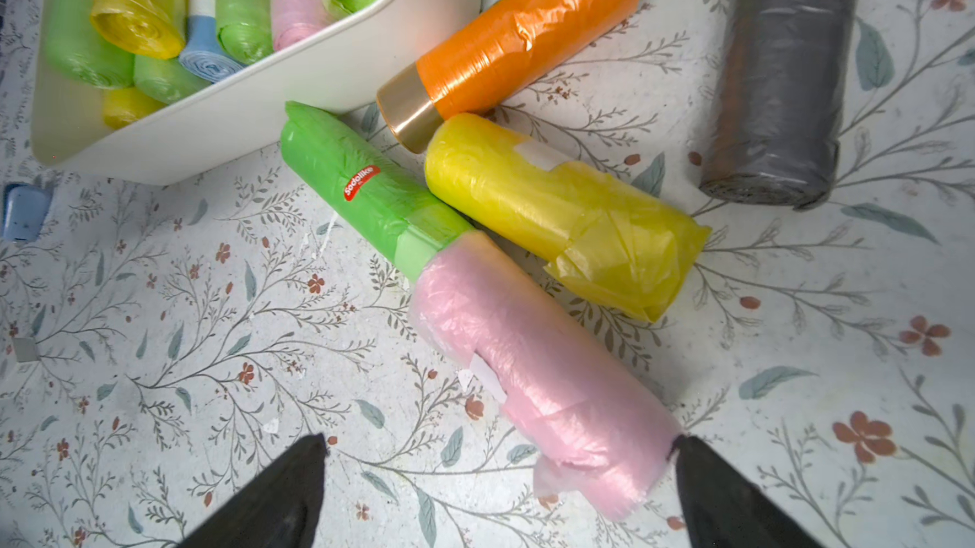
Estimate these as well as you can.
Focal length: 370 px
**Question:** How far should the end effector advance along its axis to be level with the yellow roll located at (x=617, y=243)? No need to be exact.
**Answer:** 3 in

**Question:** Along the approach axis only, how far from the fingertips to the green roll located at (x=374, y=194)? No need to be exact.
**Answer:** 5 in

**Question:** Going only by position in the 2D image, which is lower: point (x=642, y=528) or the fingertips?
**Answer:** point (x=642, y=528)

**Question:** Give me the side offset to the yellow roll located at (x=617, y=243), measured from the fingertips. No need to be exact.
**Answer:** 2 in right

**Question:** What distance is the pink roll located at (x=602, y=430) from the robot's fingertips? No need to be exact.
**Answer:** 3 in

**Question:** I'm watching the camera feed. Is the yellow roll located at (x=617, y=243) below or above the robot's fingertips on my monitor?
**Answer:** above

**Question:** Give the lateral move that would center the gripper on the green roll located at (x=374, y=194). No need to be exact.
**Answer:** 3 in left

